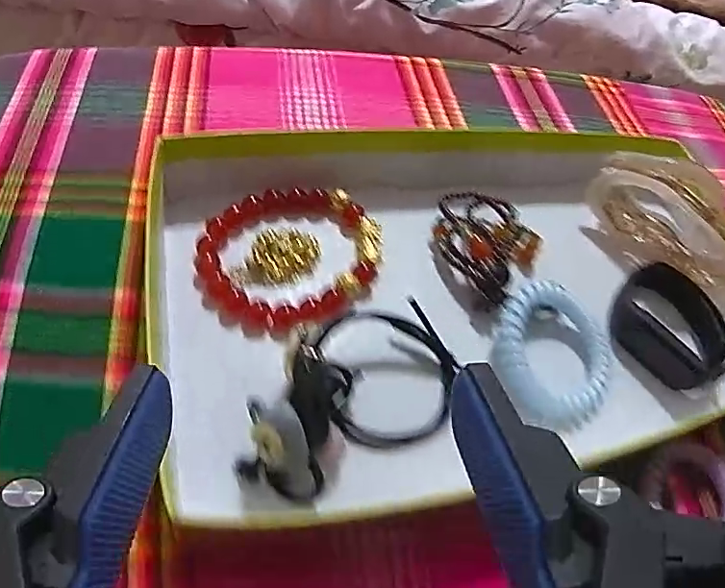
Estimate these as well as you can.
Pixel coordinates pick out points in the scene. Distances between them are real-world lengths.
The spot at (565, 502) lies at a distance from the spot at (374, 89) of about 28.0 cm.
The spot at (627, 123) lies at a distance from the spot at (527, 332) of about 20.9 cm.
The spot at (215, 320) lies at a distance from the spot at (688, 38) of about 76.8 cm.
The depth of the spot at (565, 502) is 8.1 cm.
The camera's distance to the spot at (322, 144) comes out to 24.0 cm.
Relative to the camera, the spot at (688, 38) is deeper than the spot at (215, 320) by 45.9 cm.
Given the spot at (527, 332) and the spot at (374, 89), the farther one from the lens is the spot at (374, 89).
